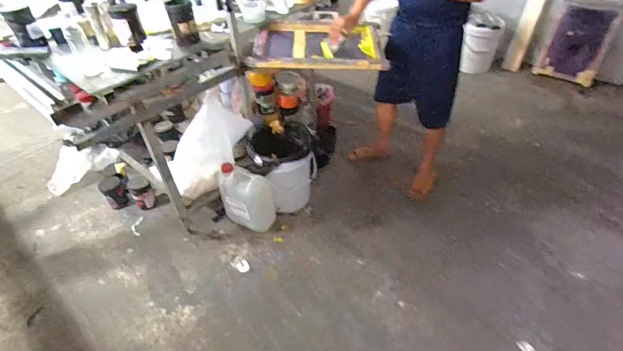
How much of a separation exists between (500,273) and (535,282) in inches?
4.80

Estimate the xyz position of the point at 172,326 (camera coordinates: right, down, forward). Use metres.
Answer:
(-0.515, 0.559, 1.337)

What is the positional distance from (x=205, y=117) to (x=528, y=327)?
1.424 meters

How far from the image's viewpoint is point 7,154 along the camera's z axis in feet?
6.512

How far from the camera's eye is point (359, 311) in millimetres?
1349

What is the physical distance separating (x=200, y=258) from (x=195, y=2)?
3.720ft

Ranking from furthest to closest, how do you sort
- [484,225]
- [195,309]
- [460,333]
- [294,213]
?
[294,213], [484,225], [195,309], [460,333]

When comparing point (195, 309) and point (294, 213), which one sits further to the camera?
point (294, 213)

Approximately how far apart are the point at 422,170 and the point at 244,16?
1.088 metres

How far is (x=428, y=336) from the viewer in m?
1.268

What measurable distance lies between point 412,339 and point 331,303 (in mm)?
307

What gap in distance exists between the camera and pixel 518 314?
127.4 centimetres

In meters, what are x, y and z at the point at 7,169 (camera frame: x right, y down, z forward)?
(-1.609, -0.030, 1.913)

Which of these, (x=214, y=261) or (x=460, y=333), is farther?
(x=214, y=261)

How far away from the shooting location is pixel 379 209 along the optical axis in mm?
1780

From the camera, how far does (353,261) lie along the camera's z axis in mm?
1505

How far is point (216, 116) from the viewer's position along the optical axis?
1433 millimetres

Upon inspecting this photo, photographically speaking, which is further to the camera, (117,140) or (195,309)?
(117,140)

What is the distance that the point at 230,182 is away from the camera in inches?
60.20

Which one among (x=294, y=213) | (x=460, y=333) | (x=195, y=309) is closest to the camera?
(x=460, y=333)

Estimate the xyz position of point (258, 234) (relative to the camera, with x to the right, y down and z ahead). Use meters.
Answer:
(-0.248, 0.273, 1.677)

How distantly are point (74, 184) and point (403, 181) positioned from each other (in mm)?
1670

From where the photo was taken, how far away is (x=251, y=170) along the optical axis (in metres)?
1.618
